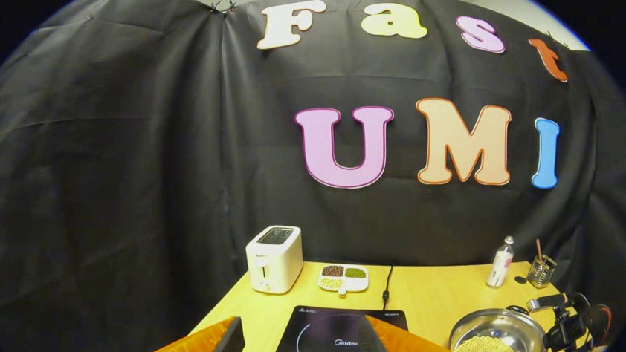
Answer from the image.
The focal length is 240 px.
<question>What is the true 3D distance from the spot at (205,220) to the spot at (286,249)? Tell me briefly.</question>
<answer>About 0.39 m.</answer>
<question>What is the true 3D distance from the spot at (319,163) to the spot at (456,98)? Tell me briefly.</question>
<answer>About 0.56 m.</answer>
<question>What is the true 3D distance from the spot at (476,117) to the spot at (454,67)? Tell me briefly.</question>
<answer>About 0.22 m.</answer>
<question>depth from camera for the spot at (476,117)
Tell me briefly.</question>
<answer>It's roughly 0.65 m from the lens.</answer>
